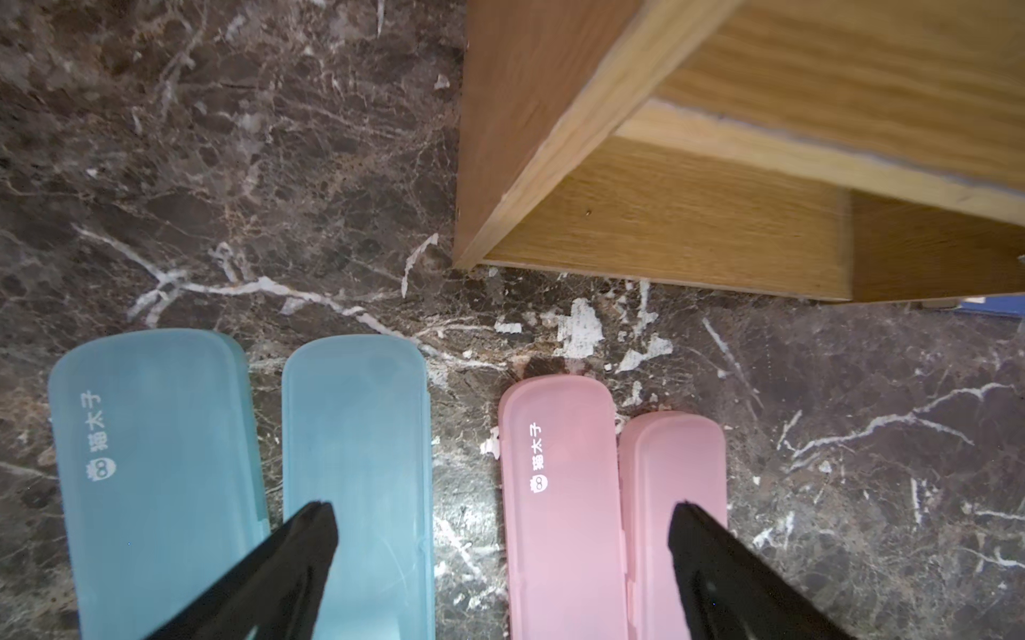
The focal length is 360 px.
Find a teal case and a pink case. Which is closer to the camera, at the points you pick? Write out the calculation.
Teal case: at (354, 381), depth ≈ 19.4 cm
Pink case: at (557, 412), depth ≈ 22.0 cm
Comparison: 19.4 < 22.0
Answer: teal case
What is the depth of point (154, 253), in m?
0.188
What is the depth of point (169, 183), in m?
0.190
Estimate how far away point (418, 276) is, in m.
0.221
